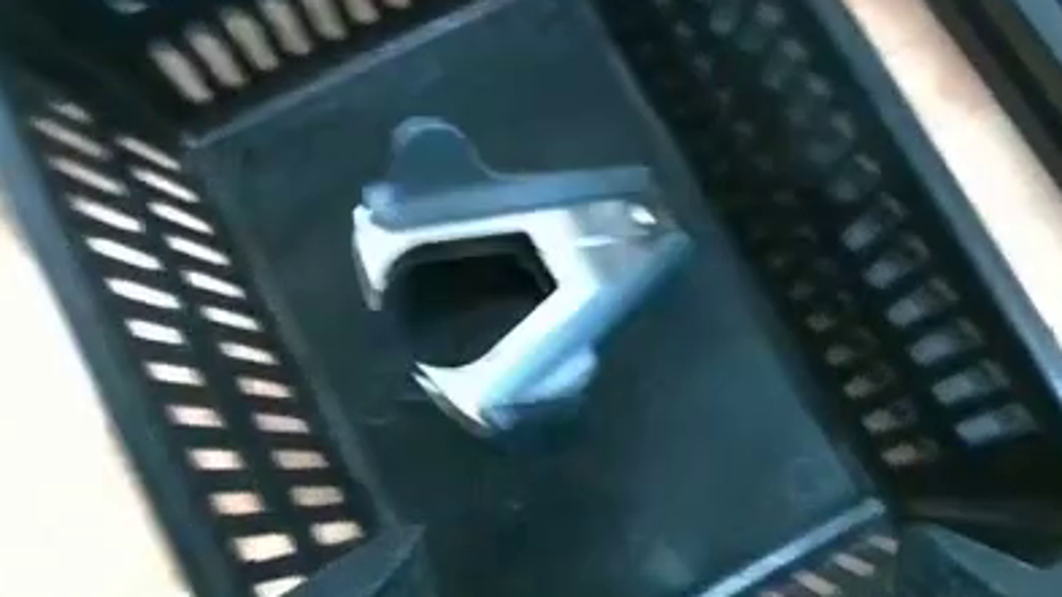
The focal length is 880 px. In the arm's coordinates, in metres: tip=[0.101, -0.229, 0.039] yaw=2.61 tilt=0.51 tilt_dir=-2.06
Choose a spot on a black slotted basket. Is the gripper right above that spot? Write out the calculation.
Black slotted basket: pixel (849, 328)
Where the gripper would land: (653, 556)
Error right in the image ≈ 0.034 m
Error up in the image ≈ 0.040 m
Image right, in the arm's axes = (cos(yaw), sin(yaw)) = (cos(2.61), sin(2.61)) = (-0.862, 0.507)
Image up, in the arm's axes = (-sin(yaw), cos(yaw)) = (-0.507, -0.862)
Move = error right · image right + error up · image up = 0.034 · (-0.862, 0.507) + 0.040 · (-0.507, -0.862) = (-0.050, -0.017) m
Target = tip + move = (0.101, -0.229) + (-0.050, -0.017) = (0.051, -0.246) m
Distance to move = √((-0.050)² + (-0.017)²) = 0.053 m
Lined up (within 0.02 m)? 0.053 ≥ 0.02, so no
